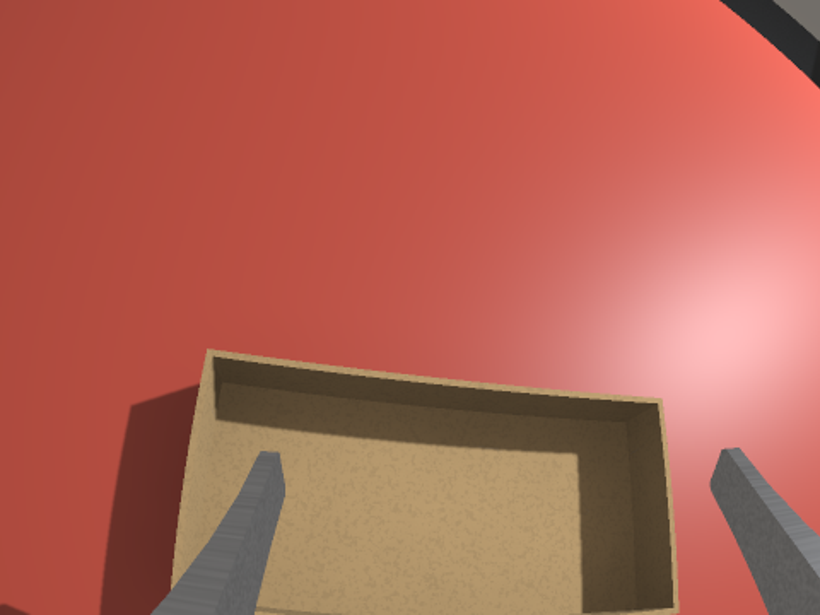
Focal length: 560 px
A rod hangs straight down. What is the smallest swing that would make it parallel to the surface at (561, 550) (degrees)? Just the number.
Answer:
90
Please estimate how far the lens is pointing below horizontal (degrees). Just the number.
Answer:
60
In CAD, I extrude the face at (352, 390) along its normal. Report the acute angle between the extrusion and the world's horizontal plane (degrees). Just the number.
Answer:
1
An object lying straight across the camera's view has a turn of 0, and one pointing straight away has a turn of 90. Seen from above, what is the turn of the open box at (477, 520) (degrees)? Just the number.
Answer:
3
